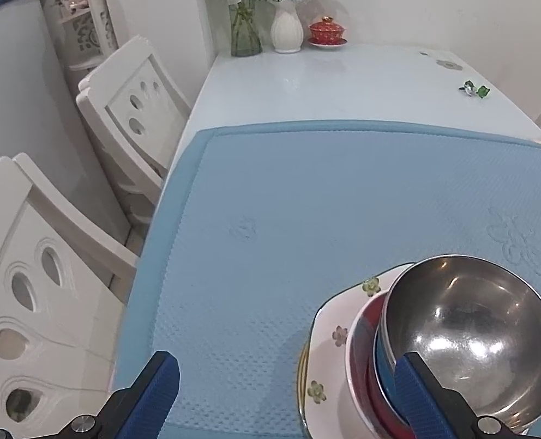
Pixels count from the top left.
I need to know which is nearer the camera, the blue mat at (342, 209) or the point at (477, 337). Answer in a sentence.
The blue mat at (342, 209) and the point at (477, 337) differ in depth, and the closer of them is the point at (477, 337).
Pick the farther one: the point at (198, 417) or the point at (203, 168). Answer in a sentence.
Given the point at (198, 417) and the point at (203, 168), the farther one from the lens is the point at (203, 168).
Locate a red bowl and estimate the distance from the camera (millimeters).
(364, 334), 178 mm
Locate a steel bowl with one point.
(473, 334)
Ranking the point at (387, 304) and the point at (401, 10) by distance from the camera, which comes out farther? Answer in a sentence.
Between the point at (387, 304) and the point at (401, 10), the object deeper in the scene is the point at (401, 10).
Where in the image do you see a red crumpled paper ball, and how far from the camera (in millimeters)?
I can't see the red crumpled paper ball here.
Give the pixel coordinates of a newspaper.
I'd need a view that shows the newspaper, and this one doesn't.
